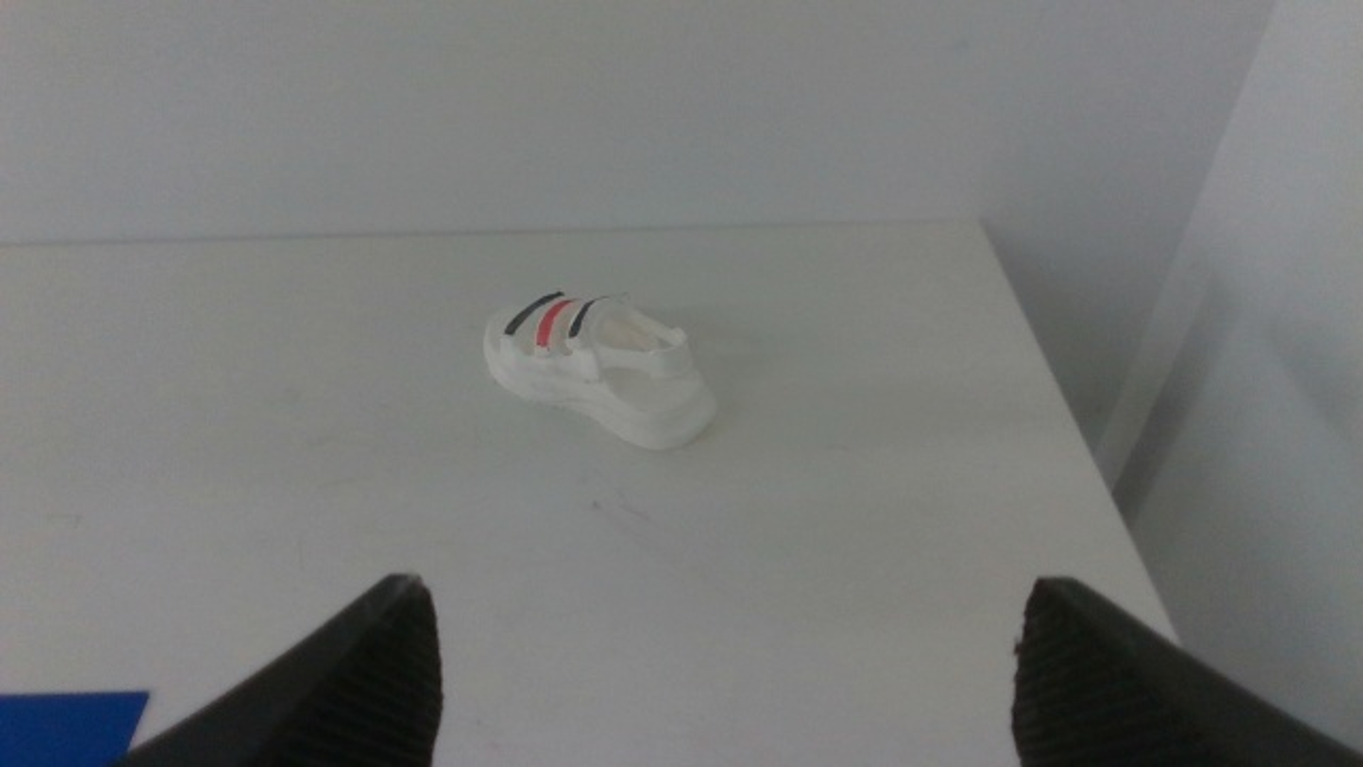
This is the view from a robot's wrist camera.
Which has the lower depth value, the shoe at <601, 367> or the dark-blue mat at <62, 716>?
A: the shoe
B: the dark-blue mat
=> B
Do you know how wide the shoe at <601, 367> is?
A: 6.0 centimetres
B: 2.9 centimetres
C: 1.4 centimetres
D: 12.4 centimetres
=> A
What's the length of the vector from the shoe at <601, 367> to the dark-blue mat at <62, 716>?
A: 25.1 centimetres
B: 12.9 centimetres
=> A
